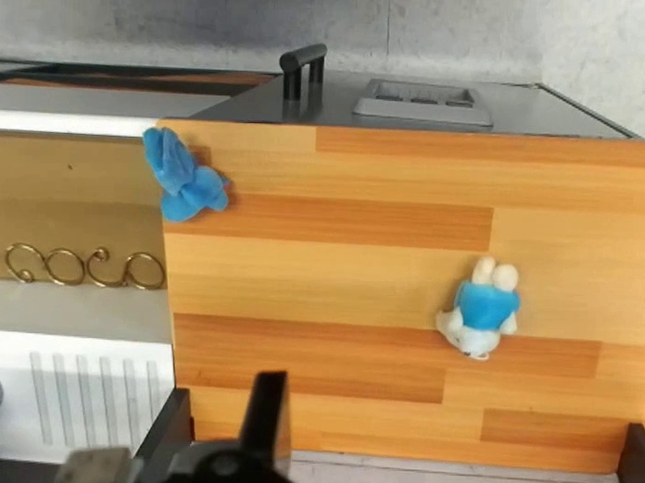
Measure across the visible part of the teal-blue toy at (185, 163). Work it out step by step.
Actual size ≈ 4.8 cm
Edges: (178, 136), (200, 212)
Size in the image = √((200 - 178)² + (212 - 136)²) = 79 px
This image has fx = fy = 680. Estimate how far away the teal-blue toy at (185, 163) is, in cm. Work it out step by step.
Distance = focal length · actual size / size in the image = 680 · 4.8 / 79 = 41.3 cm
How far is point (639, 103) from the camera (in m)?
0.957
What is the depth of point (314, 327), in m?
0.494
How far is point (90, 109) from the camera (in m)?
0.486
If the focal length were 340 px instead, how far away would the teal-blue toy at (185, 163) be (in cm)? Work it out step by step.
Distance = focal length · actual size / size in the image = 340 · 4.8 / 79 = 20.7 cm
